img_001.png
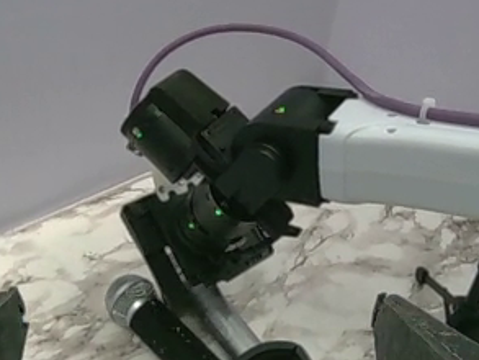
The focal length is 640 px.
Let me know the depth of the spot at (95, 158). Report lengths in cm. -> 77.8 centimetres from the camera.
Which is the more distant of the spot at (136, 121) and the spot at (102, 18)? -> The spot at (102, 18) sits farther back.
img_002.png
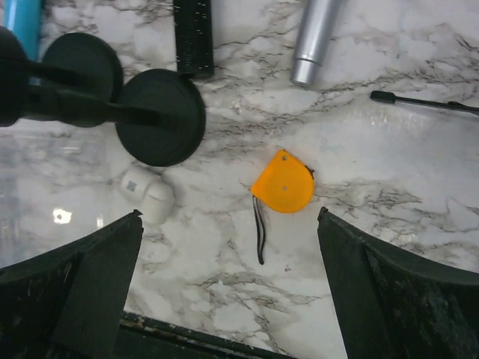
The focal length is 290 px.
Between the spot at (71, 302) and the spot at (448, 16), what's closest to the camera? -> The spot at (71, 302) is in front.
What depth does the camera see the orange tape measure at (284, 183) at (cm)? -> Depth: 29.7 centimetres.
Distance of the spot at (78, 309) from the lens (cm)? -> Looks like 9.1 centimetres.
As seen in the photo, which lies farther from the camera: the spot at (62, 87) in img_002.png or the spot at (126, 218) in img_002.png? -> Probably the spot at (62, 87) in img_002.png.
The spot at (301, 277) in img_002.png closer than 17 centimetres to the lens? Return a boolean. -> false
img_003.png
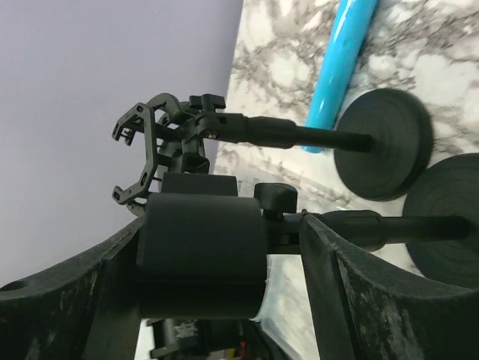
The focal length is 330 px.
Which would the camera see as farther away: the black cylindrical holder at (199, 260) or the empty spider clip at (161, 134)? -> The empty spider clip lies farther out.
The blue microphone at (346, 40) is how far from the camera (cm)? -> It's roughly 33.6 centimetres from the lens.
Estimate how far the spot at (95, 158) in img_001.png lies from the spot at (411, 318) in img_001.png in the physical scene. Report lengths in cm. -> That's roughly 68.9 centimetres.
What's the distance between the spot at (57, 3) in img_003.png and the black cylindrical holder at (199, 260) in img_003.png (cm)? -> ~63.5 centimetres
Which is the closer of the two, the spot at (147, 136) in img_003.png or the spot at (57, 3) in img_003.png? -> The spot at (147, 136) in img_003.png is closest.
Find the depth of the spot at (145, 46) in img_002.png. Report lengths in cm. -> Around 33.4 centimetres.
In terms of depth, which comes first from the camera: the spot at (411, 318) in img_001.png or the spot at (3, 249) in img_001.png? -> It looks like the spot at (411, 318) in img_001.png is nearer.
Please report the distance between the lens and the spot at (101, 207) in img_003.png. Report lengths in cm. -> About 70.0 centimetres.
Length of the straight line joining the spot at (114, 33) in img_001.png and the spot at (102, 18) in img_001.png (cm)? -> My estimate is 2.5 centimetres.
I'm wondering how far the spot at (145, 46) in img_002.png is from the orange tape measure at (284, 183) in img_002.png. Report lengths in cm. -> Straight line: 22.2 centimetres.
